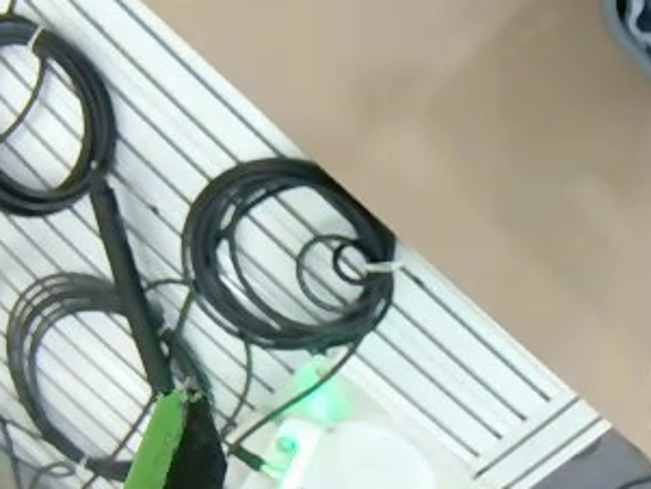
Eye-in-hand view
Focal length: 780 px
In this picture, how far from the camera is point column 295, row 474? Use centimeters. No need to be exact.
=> Depth: 66 cm.
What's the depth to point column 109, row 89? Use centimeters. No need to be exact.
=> 65 cm.
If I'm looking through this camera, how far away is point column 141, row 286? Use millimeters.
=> 686 mm, roughly.
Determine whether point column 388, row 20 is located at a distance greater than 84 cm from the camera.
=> no
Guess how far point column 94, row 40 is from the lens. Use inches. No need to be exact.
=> 25 in, roughly.
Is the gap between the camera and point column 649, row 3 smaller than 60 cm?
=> yes
